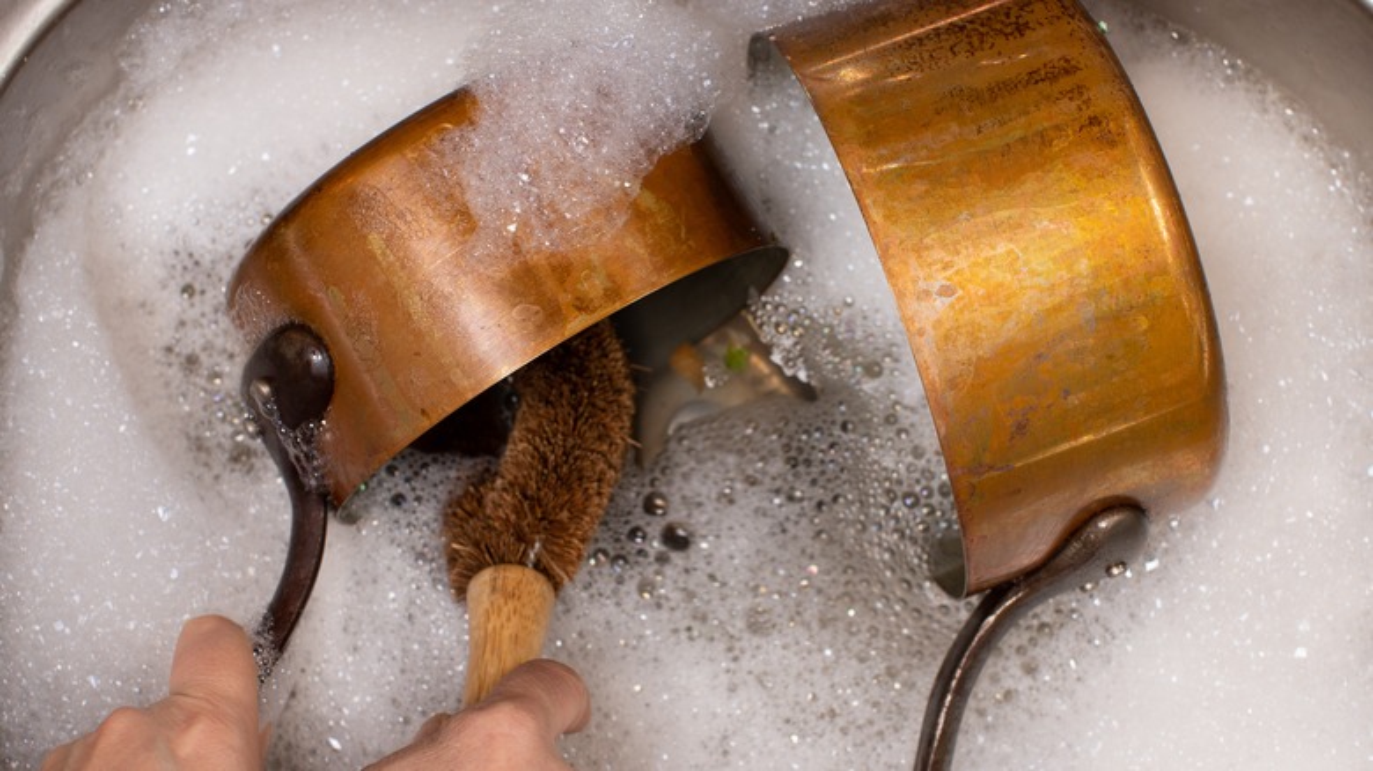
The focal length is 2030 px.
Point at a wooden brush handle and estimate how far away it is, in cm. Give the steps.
Location: (504, 624)
Edges: (470, 704), (525, 567)
Size in the image = √((525 - 470)² + (704 - 567)²) = 148 px
Actual size ≈ 3.9 cm
Distance from the camera = focal length × actual size / size in the image = 2030 × 3.9 / 148 = 53.5 cm
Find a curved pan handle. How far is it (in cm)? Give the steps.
Location: (289, 440)
Edges: (264, 680), (293, 324)
Size in the image = √((293 - 264)² + (680 - 324)²) = 357 px
Actual size ≈ 9.1 cm
Distance from the camera = focal length × actual size / size in the image = 2030 × 9.1 / 357 = 51.7 cm
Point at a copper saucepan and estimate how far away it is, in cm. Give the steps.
Location: (446, 307)
Edges: (250, 402), (715, 175)
Size in the image = √((715 - 250)² + (402 - 175)²) = 517 px
Actual size ≈ 12.8 cm
Distance from the camera = focal length × actual size / size in the image = 2030 × 12.8 / 517 = 50.3 cm
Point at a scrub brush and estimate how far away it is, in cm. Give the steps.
Location: (541, 502)
Edges: (463, 699), (608, 323)
Size in the image = √((608 - 463)² + (699 - 323)²) = 403 px
Actual size ≈ 11.2 cm
Distance from the camera = focal length × actual size / size in the image = 2030 × 11.2 / 403 = 56.4 cm
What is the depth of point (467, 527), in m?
0.570
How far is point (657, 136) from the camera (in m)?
0.523
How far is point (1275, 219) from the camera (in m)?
0.576
